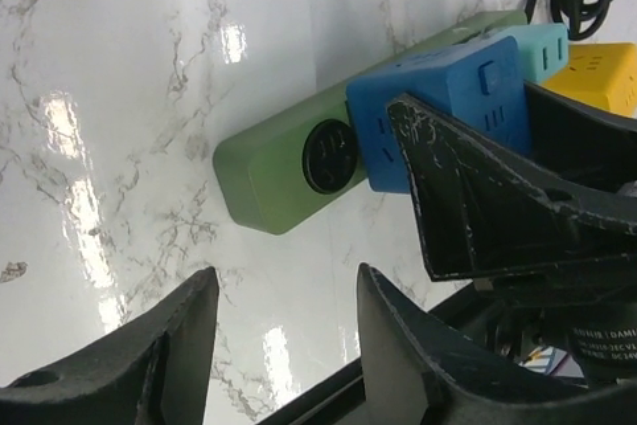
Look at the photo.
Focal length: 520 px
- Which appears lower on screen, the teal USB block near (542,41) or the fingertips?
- the fingertips
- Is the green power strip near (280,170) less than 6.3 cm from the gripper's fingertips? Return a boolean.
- false
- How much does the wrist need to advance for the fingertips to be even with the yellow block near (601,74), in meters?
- ~0.263 m
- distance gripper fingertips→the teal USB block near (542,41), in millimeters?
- ~219 mm
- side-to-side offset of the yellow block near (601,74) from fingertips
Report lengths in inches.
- right: 9.8 in
